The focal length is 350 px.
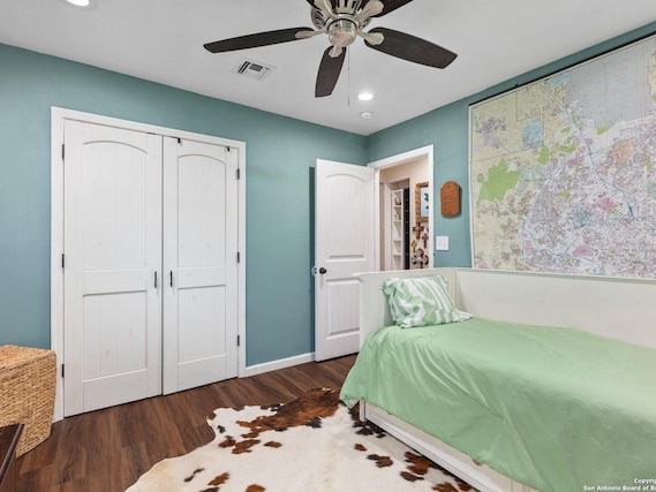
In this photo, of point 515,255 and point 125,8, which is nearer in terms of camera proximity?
point 125,8

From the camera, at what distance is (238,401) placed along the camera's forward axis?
8.53ft

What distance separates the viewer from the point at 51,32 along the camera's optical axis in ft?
6.71

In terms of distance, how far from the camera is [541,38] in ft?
7.34

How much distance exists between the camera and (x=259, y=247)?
3245mm

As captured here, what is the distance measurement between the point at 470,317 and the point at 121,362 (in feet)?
8.66

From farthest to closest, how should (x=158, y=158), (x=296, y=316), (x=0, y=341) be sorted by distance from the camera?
(x=296, y=316) → (x=158, y=158) → (x=0, y=341)

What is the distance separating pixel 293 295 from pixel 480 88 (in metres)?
2.47

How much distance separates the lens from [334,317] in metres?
3.64

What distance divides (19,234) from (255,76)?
195 centimetres

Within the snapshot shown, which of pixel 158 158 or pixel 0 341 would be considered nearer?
pixel 0 341

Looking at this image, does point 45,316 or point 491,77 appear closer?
point 45,316

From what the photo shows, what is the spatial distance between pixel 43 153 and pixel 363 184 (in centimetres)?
283

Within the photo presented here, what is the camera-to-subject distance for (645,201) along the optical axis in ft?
6.92

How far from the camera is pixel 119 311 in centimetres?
252

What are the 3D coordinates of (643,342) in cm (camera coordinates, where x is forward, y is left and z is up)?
(208, -181, -56)

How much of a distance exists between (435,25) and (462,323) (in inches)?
75.0

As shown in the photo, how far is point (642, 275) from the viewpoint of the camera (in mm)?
2118

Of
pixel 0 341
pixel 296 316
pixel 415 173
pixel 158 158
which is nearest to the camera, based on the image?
pixel 0 341

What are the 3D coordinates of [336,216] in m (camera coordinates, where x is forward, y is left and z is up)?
(3.65, -0.08, 0.32)

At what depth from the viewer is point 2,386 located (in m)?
1.77

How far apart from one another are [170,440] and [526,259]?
2728 millimetres

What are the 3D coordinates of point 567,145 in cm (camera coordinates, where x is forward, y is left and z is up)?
(243, -162, 68)
